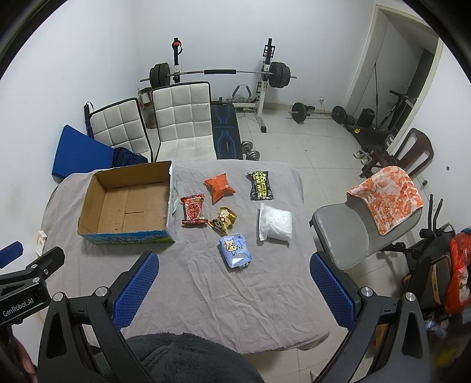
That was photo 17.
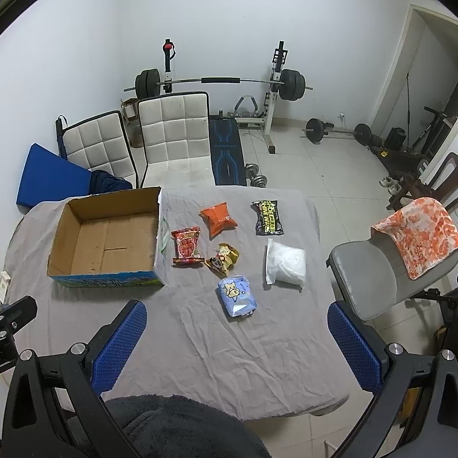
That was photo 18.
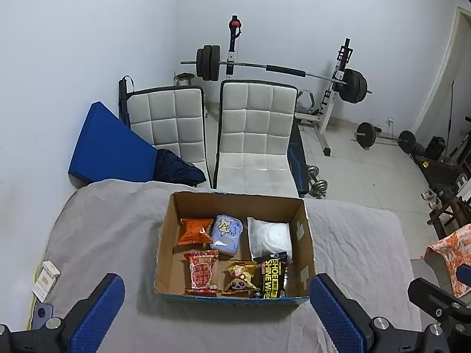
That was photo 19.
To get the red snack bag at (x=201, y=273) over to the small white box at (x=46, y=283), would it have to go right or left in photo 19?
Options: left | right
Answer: left
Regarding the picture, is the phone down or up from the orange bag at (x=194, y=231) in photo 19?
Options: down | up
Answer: down
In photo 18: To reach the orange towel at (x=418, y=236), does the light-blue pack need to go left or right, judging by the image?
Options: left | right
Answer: right
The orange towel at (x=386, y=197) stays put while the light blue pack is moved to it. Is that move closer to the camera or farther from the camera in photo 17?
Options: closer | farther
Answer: farther
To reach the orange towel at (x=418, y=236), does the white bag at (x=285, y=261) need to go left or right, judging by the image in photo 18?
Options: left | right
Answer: right
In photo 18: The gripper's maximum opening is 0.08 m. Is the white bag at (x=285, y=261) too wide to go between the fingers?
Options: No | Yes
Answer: Yes
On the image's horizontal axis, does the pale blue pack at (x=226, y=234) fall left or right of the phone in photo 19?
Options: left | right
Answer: right
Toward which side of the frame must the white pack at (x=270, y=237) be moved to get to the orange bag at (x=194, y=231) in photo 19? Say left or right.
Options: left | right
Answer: left
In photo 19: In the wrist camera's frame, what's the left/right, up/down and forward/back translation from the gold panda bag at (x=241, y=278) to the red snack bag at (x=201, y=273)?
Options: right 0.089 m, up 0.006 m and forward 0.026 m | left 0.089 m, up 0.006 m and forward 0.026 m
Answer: left 0.089 m, up 0.006 m and forward 0.026 m
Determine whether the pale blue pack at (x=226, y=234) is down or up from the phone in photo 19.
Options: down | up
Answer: up
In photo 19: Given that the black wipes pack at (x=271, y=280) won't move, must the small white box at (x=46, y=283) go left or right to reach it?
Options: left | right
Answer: right
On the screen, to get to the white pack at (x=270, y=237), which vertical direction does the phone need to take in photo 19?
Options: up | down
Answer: up
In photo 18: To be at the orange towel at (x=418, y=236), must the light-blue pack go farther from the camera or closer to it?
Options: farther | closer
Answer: farther
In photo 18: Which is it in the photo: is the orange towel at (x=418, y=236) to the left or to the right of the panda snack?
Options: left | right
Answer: right
